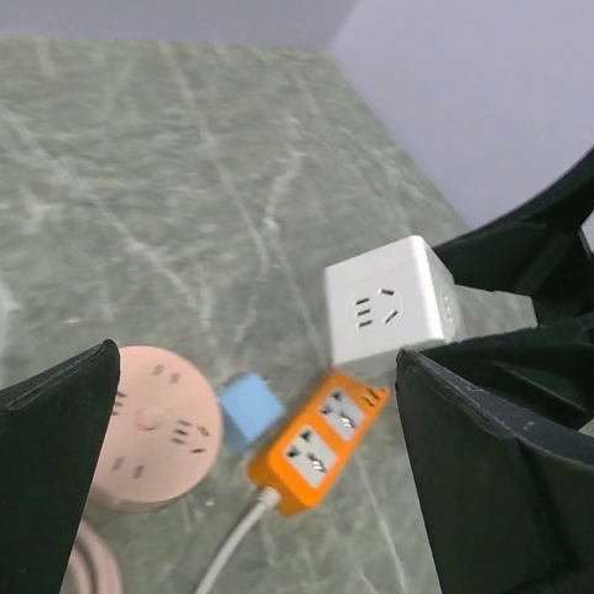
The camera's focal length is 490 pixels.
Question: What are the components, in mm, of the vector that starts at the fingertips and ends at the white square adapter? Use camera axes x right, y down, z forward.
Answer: (65, -16, 93)

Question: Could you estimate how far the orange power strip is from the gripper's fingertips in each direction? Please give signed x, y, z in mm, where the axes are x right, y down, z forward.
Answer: (26, 97, 189)

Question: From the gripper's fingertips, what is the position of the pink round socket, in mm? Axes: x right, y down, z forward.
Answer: (-62, 66, 152)

